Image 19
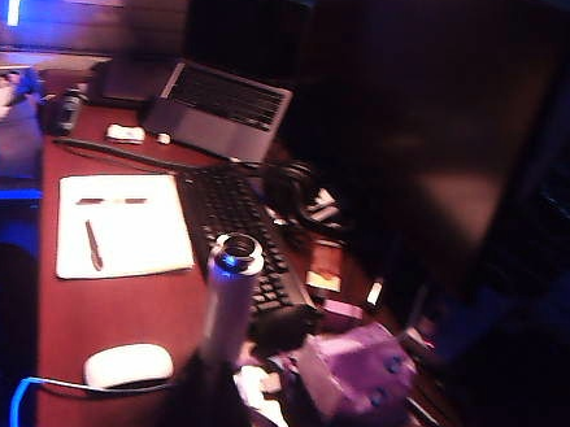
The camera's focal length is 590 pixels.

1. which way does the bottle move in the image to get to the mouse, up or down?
Down.
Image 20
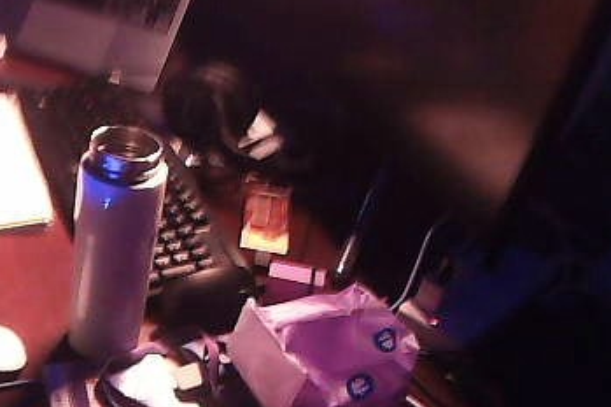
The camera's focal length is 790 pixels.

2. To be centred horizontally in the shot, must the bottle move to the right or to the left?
Right.
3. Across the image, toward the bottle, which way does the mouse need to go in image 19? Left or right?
Right.
